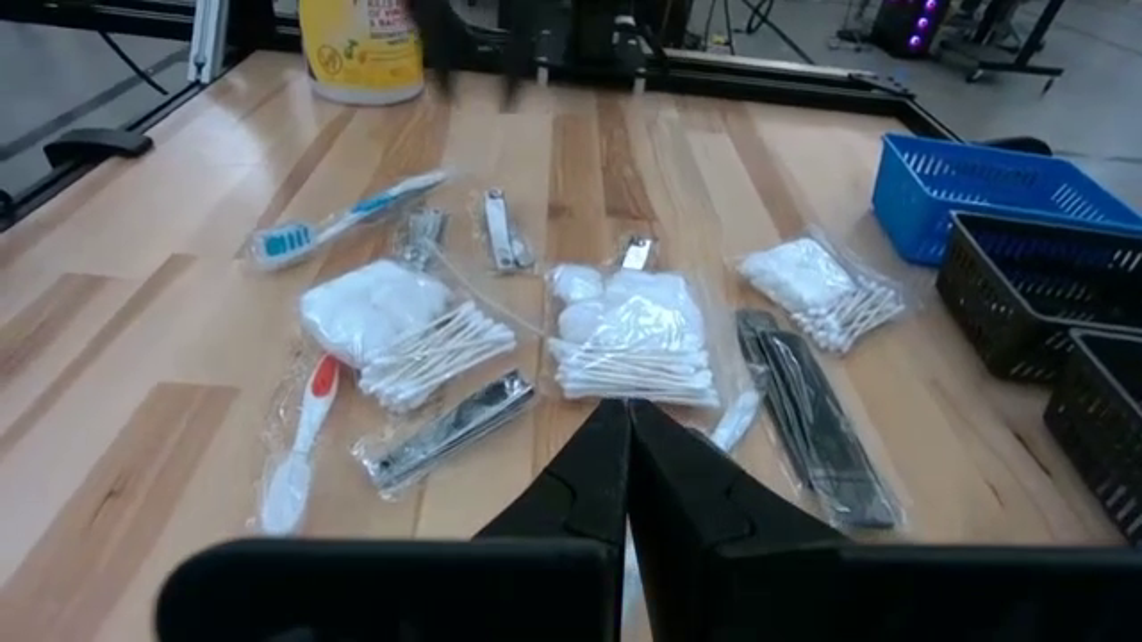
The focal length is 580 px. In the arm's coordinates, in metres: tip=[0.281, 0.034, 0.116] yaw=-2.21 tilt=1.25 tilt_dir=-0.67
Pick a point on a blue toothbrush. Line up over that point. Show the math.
Blue toothbrush: at (372, 205)
Going straight down, the gripper lands: below the image
Error right in the image ≈ -0.134 m
Error up in the image ≈ 0.276 m
Image right, in the arm's axes = (cos(yaw), sin(yaw)) = (cos(-2.21), sin(-2.21)) = (-0.597, -0.803)
Image up, in the arm's axes = (-sin(yaw), cos(yaw)) = (0.803, -0.597)
Move = error right × image right + error up × image up = -0.134 × (-0.597, -0.803) + 0.276 × (0.803, -0.597) = (0.302, -0.057) m
Goal = tip + move = (0.281, 0.034) + (0.302, -0.057) = (0.583, -0.023) m
Length of the move = √(0.302² + (-0.057)²) = 0.307 m
Lined up to begin with (within 0.02 m)? 0.307 ≥ 0.02, so no
